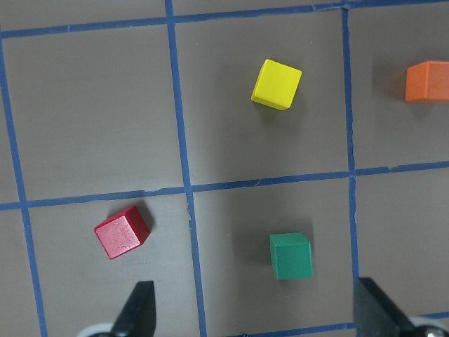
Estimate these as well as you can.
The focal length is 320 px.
Operator: If the image is turned a quarter turn clockwise, does the orange block at (428, 77) end up lower or higher than the red block at (123, 232)?
1. lower 2. higher
Robot: 1
Operator: If tape were laid horizontally from the left edge of the picture, which would it reach using less tape, the yellow block at (278, 80) or the red block at (123, 232)?
1. the yellow block 2. the red block
Robot: 2
Operator: In 'from the camera, the orange block at (428, 77) is on the ___ of the yellow block at (278, 80)', which option is incorrect, right or left?
1. right 2. left
Robot: 2
